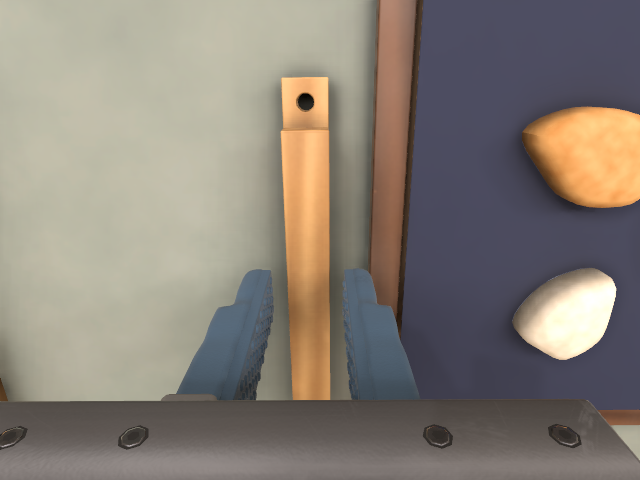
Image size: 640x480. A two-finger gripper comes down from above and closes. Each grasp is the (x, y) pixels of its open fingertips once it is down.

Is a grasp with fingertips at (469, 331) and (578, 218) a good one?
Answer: No

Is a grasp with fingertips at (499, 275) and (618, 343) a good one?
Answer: Yes

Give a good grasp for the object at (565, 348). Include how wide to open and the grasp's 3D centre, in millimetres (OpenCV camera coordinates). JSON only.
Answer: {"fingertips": [[516, 282], [608, 329]], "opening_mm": 53, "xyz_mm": [110, 30, 179]}

